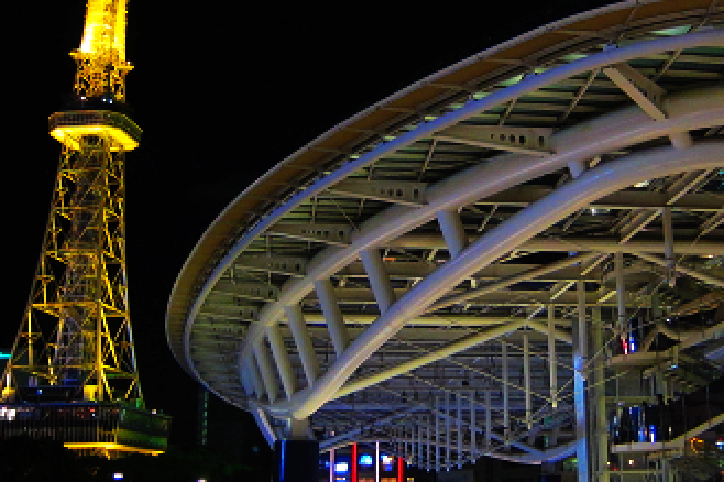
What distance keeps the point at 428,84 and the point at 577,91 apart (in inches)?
115

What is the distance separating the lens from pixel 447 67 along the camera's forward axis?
65.7 feet

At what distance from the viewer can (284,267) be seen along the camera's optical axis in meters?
32.7

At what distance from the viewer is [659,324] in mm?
31754

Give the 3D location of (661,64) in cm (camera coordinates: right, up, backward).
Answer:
(556, 327, -2032)

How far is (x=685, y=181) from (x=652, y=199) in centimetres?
123

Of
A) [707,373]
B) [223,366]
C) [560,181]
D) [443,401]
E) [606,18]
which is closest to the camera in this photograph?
[606,18]

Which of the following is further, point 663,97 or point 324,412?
point 324,412

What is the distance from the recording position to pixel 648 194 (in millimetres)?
26728

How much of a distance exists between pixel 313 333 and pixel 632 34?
29546 millimetres

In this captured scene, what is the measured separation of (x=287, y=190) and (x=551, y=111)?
7.69m

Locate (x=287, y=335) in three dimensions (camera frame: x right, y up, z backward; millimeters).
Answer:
(-2970, -3782, -45691)

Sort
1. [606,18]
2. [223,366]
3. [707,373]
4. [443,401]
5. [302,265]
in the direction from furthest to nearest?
1. [443,401]
2. [223,366]
3. [707,373]
4. [302,265]
5. [606,18]

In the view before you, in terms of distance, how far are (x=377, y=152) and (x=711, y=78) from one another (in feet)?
22.3

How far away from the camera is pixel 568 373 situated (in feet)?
192

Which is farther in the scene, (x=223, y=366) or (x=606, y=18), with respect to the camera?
(x=223, y=366)

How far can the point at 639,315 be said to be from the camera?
33581 millimetres

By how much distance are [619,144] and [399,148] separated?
14.3ft

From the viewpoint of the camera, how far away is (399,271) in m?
34.4

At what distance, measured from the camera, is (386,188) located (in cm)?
2556

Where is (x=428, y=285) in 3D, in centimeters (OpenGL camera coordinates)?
(153, -102, -2601)

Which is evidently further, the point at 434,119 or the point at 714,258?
the point at 714,258

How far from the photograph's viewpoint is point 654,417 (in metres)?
31.9
